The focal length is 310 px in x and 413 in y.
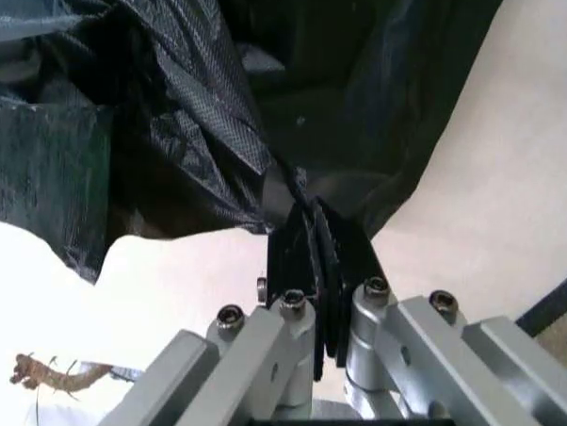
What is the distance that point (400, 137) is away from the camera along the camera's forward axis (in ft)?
0.734

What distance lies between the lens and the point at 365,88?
21.0cm

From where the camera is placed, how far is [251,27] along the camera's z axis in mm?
194

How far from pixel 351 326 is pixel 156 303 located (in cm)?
44.2

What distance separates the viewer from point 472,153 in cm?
33.2

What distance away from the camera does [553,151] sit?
0.332 m

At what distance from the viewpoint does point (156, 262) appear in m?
0.417

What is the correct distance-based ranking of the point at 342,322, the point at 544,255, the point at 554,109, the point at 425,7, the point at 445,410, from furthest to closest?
the point at 544,255 → the point at 554,109 → the point at 425,7 → the point at 342,322 → the point at 445,410

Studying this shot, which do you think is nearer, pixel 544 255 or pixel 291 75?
pixel 291 75

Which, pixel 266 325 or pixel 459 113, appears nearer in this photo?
pixel 266 325

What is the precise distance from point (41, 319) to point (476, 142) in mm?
638

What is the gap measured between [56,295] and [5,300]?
0.245 feet

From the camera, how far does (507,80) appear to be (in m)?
0.288

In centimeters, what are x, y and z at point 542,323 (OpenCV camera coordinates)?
(42.4, 13.6, 51.1)

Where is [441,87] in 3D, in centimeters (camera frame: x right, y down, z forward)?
(11.3, -6.7, 22.2)

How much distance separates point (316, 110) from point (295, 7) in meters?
0.051

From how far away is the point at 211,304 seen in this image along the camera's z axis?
18.76 inches

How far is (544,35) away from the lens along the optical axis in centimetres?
26.7

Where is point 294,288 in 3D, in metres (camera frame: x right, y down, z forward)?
(0.003, 0.018, 0.096)

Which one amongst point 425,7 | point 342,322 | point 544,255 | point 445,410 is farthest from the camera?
point 544,255

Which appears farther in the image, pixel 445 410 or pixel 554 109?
pixel 554 109

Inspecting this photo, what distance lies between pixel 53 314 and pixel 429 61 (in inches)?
22.52

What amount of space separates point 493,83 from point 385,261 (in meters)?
0.203
